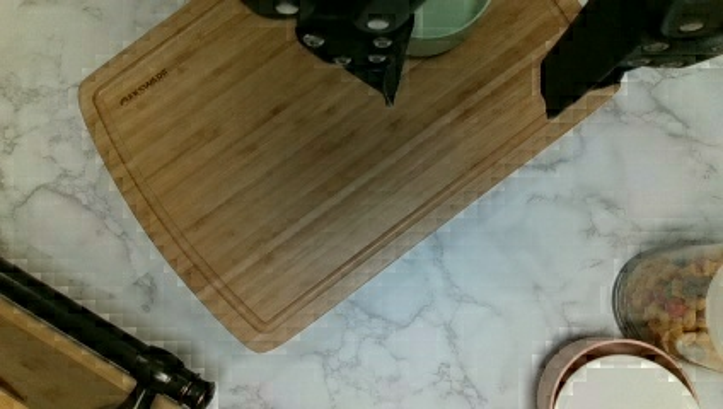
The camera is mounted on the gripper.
Measure the white marbled bench @ column 512, row 282 to the large grooved bamboo cutting board @ column 290, row 171, straight line.
=> 216 millimetres
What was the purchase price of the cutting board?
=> The price of the cutting board cannot be determined from the photo.
is the large grooved bamboo cutting board @ column 290, row 171 further away than 330 millimetres from cam
=> yes
How far off is pixel column 519, row 135 from whoever took this picture?
=> 463 millimetres
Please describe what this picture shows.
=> The picture shows a view past black gripper fingers of a wooden board on a white marbled surface, with part of a green bowl at the top, a black cylindrical object at the lower left, and containers at the lower right.
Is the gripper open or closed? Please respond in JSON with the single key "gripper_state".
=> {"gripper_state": "open"}
What's the range from the camera to pixel column 445, row 140?
=> 462 millimetres
